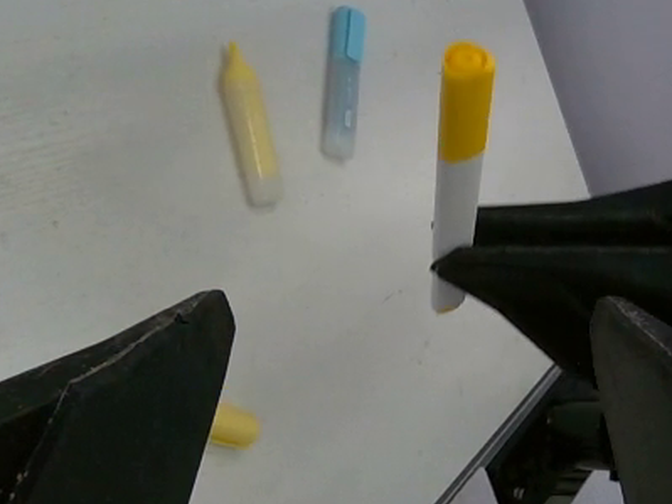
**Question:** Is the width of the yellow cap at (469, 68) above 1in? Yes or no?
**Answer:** no

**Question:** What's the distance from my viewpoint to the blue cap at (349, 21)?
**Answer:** 19.2in

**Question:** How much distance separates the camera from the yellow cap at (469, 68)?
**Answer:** 5.7in

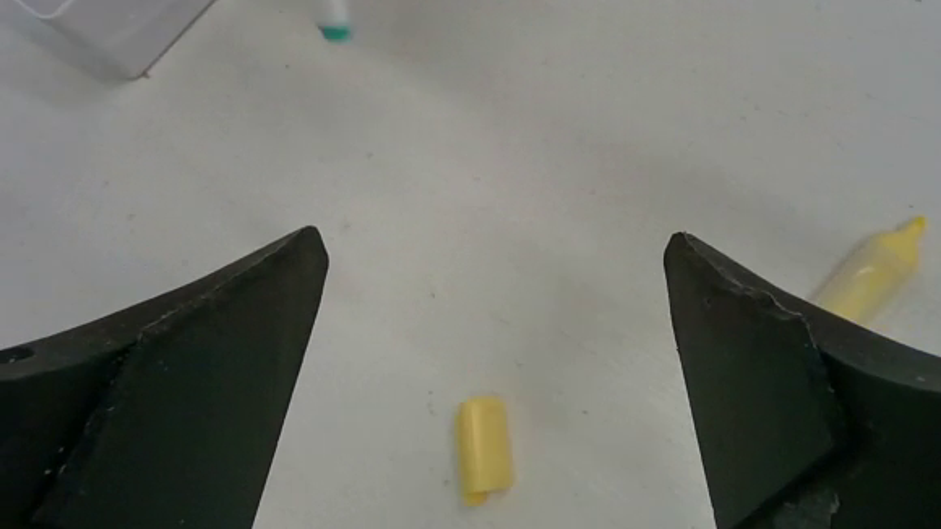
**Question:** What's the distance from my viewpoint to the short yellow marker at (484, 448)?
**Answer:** 11.0in

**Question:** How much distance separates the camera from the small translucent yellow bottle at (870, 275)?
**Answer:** 11.3in

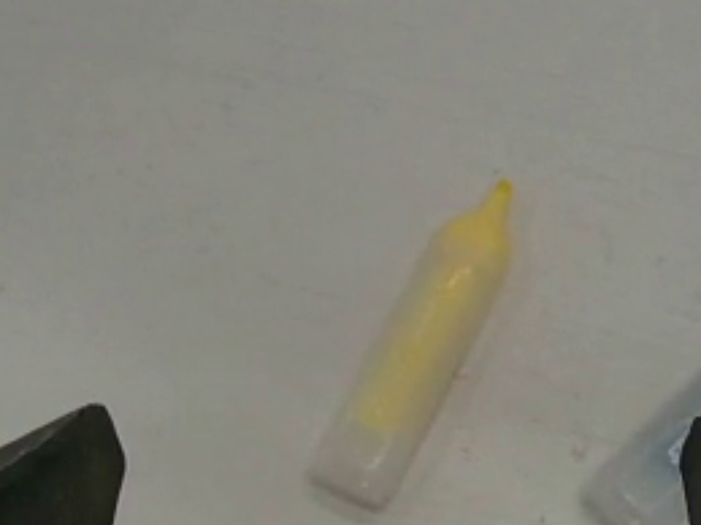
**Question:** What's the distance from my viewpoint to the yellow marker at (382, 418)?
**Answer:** 11.3in

